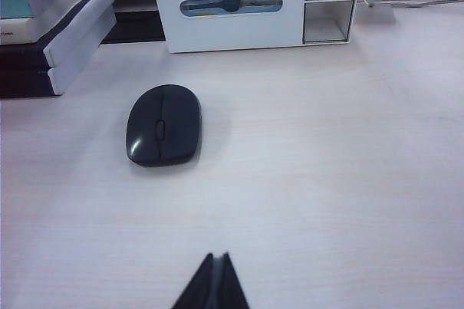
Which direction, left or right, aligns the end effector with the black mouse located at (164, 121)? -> Left
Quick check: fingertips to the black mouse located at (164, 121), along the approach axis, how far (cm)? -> 18.7 cm
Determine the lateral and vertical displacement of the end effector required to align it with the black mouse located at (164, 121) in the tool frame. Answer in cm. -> Left: 6.7 cm, then down: 7.0 cm
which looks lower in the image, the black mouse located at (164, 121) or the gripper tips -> The gripper tips
